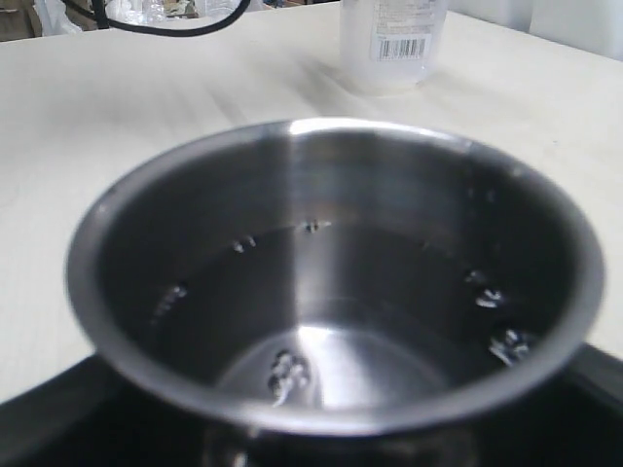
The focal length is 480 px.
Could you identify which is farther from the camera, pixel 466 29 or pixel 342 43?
pixel 466 29

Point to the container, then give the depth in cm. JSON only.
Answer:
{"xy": [389, 40], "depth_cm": 30.8}

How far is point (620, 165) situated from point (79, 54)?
0.429m

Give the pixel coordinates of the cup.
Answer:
[331, 175]

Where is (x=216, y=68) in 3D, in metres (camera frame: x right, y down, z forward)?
(-0.077, -0.120, 0.397)

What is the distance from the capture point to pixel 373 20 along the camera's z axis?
303 millimetres

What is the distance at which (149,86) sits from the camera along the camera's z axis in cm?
36.5

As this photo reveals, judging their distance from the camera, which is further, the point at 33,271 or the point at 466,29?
the point at 466,29

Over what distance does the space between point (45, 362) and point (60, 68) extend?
327 millimetres

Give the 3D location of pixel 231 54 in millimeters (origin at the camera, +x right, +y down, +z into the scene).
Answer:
(-71, -142, 430)

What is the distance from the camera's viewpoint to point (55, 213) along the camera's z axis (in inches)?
8.84

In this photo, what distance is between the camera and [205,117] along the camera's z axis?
315 mm

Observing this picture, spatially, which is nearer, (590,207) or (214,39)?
(590,207)

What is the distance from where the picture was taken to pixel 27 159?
26.9cm

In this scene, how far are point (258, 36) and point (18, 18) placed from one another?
5.367ft

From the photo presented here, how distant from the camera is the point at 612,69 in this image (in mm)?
372

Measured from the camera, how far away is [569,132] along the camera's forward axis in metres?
0.282

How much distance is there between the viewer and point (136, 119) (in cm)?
31.4

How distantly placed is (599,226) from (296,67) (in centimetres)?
26.5
